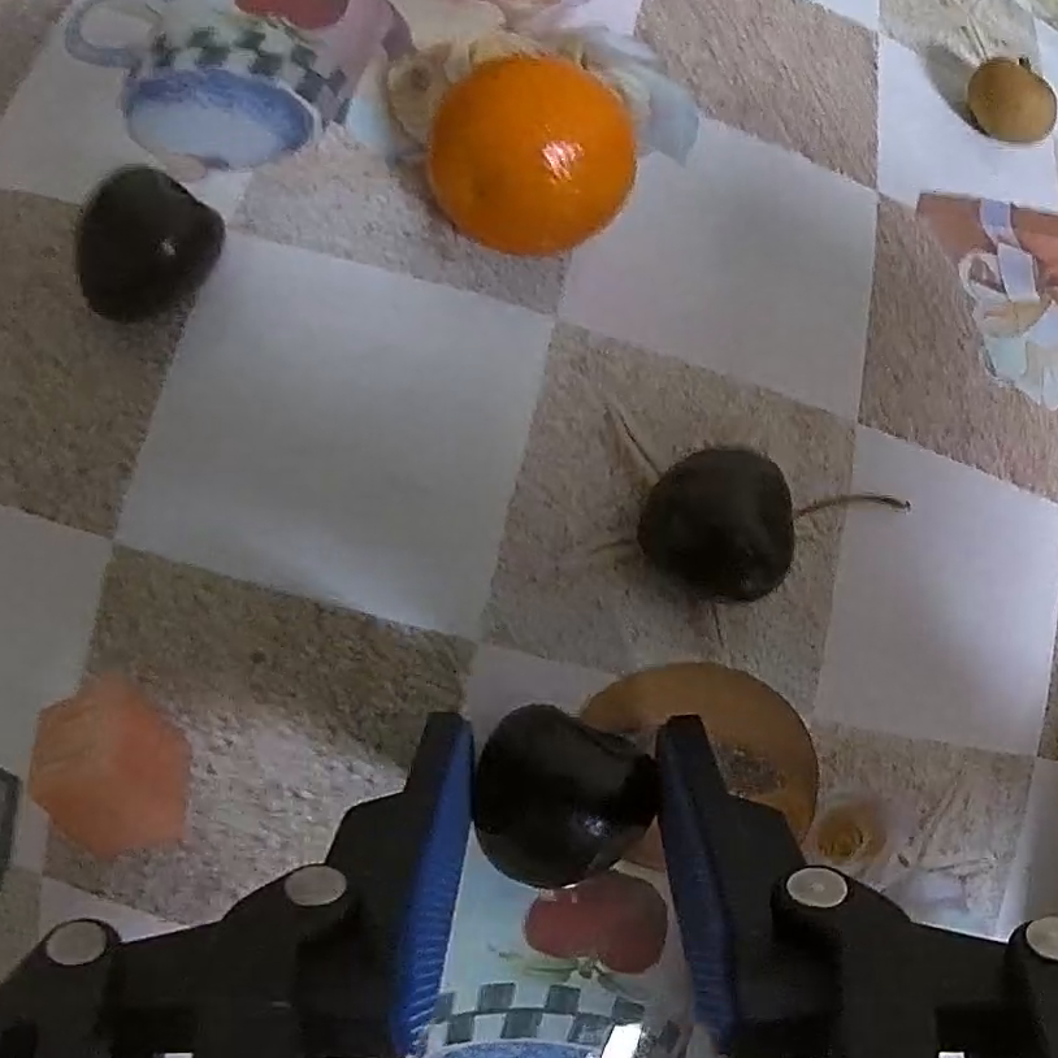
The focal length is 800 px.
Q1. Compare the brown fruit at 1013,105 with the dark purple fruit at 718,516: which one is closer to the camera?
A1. The dark purple fruit.

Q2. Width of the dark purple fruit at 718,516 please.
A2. 27mm.

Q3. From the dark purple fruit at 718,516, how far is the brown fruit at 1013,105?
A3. 153mm.

